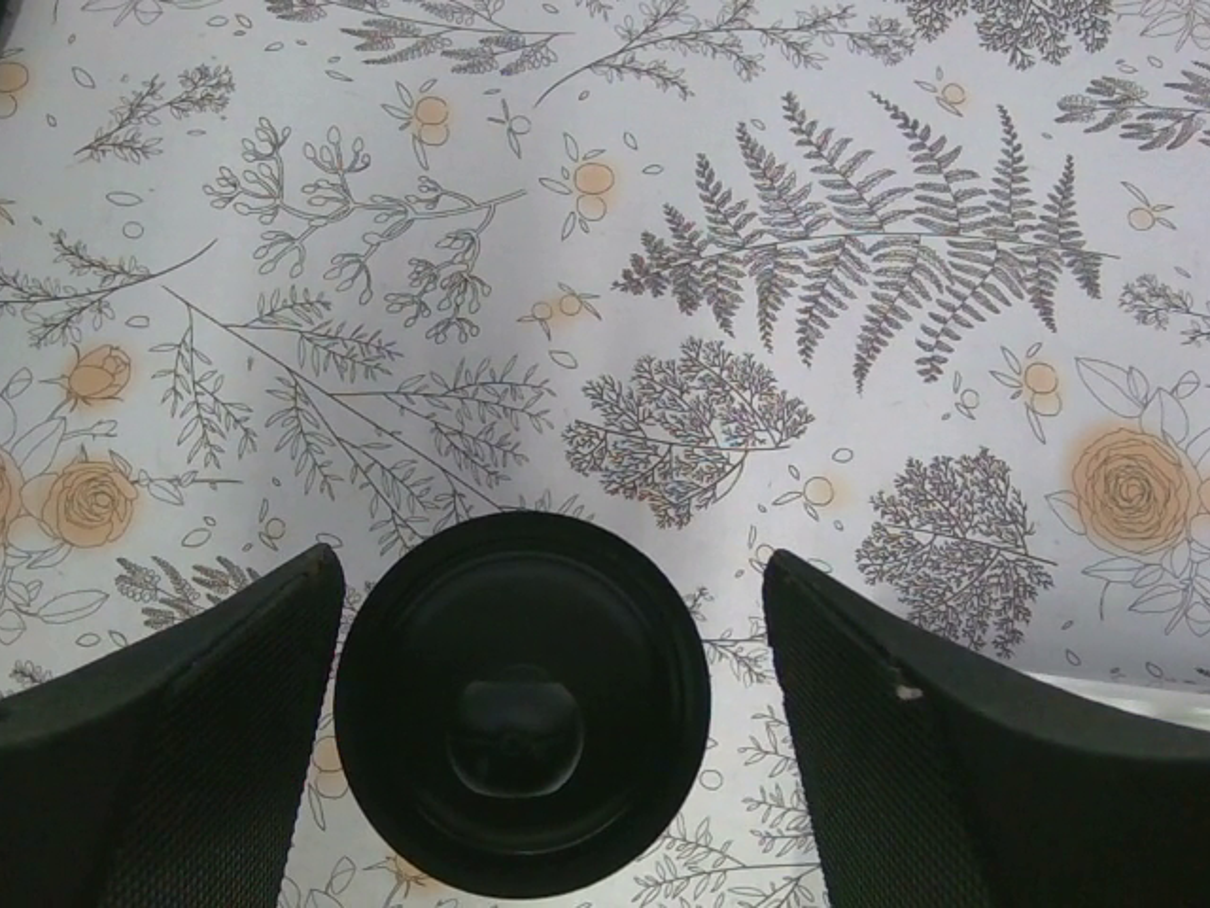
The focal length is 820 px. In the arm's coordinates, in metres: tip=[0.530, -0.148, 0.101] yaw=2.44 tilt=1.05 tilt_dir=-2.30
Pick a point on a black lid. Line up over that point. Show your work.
Black lid: at (520, 680)
Where the gripper would land: (555, 565)
Gap right in the image ≈ -0.006 m
Gap up in the image ≈ -0.019 m
Image right, in the arm's axes = (cos(yaw), sin(yaw)) = (cos(2.44), sin(2.44)) = (-0.764, 0.645)
Image up, in the arm's axes = (-sin(yaw), cos(yaw)) = (-0.645, -0.764)
Move = gap right · image right + gap up · image up = -0.006 · (-0.764, 0.645) + (-0.019) · (-0.645, -0.764) = (0.017, 0.011) m
Goal = tip + move = (0.530, -0.148) + (0.017, 0.011) = (0.547, -0.137) m
Distance to move = √(0.017² + 0.011²) = 0.02025 m
Lined up before the move (within 0.02 m)? 0.02025 ≥ 0.02, so no
